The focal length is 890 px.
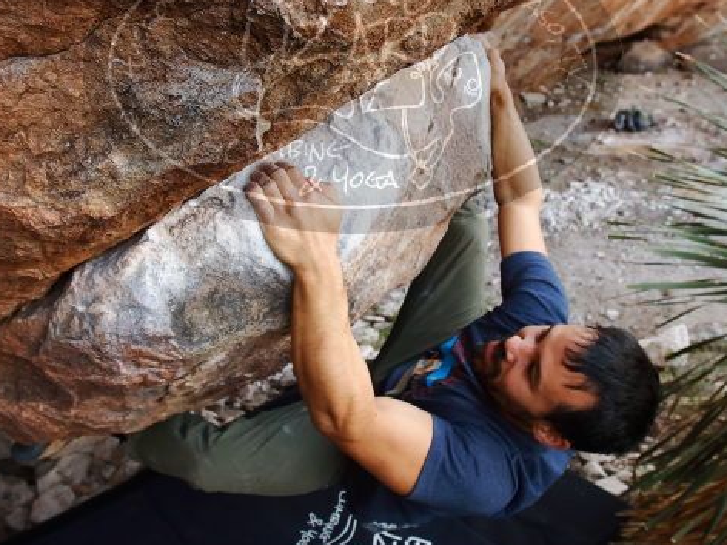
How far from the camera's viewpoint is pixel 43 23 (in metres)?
1.15

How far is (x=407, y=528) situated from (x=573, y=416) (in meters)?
0.79

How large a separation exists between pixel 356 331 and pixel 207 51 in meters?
2.16

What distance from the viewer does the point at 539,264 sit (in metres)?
2.16

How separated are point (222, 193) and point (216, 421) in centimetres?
141

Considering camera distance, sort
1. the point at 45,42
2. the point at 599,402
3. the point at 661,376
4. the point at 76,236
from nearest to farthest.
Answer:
1. the point at 45,42
2. the point at 76,236
3. the point at 599,402
4. the point at 661,376

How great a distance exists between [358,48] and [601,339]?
84 cm

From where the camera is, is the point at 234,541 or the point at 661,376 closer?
the point at 234,541

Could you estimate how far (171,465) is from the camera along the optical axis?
2049mm

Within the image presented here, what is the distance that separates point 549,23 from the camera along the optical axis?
2937mm

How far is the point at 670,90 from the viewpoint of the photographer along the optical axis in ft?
17.7

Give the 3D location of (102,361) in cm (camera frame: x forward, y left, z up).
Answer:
(155, 45, -15)

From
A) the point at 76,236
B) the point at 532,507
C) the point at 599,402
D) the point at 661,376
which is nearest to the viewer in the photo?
the point at 76,236

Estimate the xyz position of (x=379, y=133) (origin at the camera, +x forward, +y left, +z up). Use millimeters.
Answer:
(1655, -30, 260)

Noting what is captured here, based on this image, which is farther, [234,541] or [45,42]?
[234,541]

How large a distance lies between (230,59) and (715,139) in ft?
14.2

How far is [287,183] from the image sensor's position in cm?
152

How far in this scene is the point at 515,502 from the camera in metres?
1.98

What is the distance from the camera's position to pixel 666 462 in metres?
2.36

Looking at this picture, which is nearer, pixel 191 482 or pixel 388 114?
pixel 388 114

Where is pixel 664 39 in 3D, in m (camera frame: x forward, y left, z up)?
(5.47, -1.85, 1.44)

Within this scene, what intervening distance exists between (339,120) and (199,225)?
32 centimetres

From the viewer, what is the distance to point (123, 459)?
2711 millimetres
